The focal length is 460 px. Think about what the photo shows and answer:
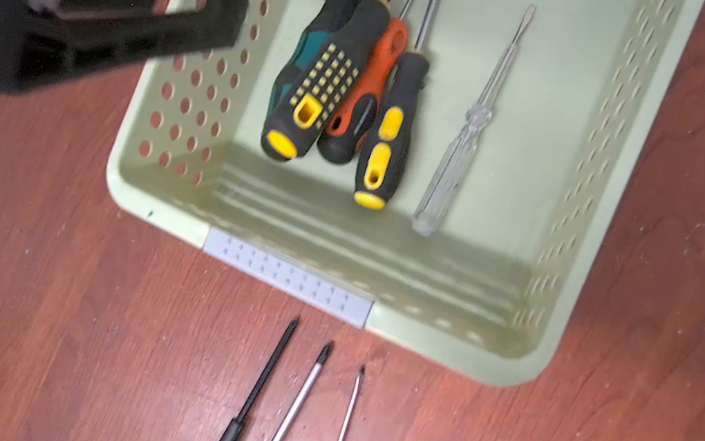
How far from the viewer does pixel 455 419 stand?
9.53 inches

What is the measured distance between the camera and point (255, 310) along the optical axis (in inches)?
10.96

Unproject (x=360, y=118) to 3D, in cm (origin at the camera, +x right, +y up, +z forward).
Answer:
(0.3, 5.2, 26.7)

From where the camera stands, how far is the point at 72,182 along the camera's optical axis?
1.075 feet

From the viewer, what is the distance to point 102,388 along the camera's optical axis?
291 mm

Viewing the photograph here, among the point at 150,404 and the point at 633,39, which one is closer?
the point at 633,39

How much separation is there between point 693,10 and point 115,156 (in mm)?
243

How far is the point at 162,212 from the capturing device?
211mm

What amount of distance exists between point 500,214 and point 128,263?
0.237 metres

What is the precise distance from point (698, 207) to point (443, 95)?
13.8 cm

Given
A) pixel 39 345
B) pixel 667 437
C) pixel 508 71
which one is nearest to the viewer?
pixel 667 437

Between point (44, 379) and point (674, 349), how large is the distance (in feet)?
1.244

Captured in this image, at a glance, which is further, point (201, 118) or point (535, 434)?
point (201, 118)

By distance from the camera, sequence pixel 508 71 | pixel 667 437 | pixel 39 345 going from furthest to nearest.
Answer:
1. pixel 39 345
2. pixel 508 71
3. pixel 667 437

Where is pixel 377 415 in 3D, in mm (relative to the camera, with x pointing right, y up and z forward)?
(13, -102, 251)

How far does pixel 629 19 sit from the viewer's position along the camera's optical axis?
26.1 centimetres

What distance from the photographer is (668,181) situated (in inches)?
9.65

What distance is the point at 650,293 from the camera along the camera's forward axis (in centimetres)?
23.7

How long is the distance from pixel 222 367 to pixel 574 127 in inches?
9.32

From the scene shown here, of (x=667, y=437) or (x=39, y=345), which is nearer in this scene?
(x=667, y=437)

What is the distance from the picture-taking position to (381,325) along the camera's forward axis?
0.591 ft

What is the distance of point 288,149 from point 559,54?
155mm

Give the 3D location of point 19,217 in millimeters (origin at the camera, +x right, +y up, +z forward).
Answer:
(-248, 2, 334)
